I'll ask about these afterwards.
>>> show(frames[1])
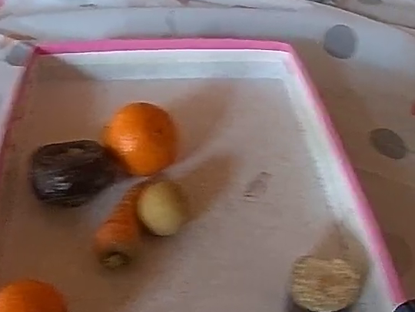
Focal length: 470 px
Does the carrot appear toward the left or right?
Left.
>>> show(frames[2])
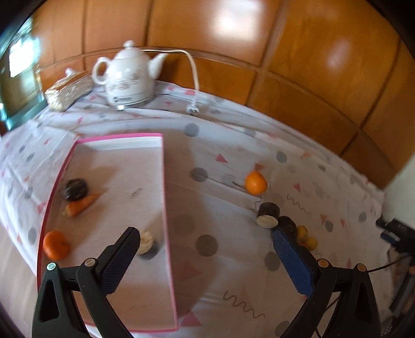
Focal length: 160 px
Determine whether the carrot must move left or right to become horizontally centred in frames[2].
Right.
